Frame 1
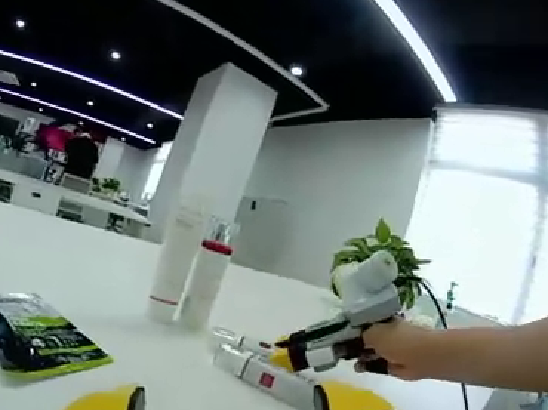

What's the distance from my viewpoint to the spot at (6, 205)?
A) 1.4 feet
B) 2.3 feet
B
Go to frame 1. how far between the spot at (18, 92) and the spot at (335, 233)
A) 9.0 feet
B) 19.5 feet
B
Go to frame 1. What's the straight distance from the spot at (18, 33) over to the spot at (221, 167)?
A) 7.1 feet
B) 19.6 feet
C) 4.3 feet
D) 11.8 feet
D
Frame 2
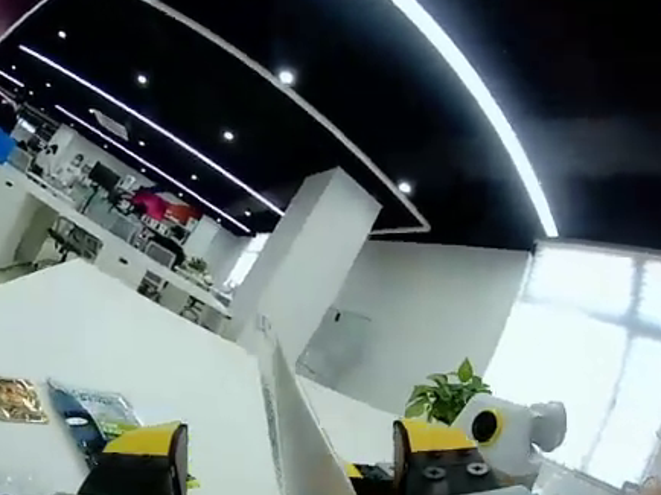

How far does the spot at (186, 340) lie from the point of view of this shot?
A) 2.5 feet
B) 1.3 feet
A
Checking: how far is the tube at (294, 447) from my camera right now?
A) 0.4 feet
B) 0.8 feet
A
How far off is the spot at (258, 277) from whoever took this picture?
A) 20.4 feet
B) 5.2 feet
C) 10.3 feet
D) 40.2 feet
C
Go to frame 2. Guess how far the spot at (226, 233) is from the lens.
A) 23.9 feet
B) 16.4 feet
B
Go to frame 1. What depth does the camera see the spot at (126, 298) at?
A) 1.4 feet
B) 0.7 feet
A
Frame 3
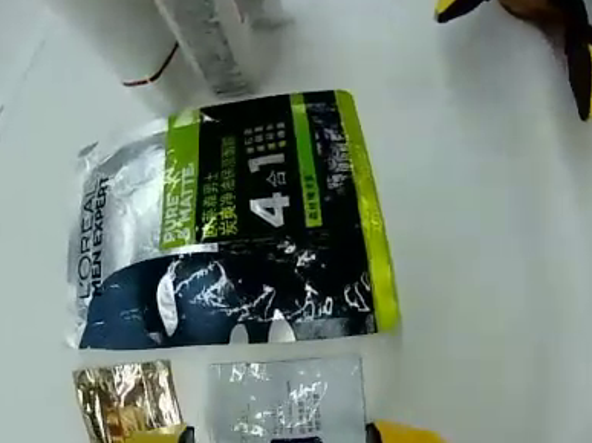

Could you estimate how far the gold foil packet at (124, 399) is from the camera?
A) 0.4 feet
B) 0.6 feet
A
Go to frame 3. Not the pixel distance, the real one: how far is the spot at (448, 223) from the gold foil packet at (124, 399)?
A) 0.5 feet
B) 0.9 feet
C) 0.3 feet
A
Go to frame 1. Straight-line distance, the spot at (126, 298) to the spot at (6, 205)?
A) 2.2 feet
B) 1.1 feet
A
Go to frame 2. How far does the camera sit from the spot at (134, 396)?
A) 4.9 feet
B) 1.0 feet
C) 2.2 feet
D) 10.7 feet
B
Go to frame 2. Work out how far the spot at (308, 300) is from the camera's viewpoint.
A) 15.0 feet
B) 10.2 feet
B
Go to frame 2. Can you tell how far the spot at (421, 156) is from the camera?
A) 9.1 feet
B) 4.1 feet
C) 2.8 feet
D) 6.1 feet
A
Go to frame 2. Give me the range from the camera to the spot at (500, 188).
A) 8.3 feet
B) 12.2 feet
A
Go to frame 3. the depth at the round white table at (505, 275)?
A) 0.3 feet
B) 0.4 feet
B
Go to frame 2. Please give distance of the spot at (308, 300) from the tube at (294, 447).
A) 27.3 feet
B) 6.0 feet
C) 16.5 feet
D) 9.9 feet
D
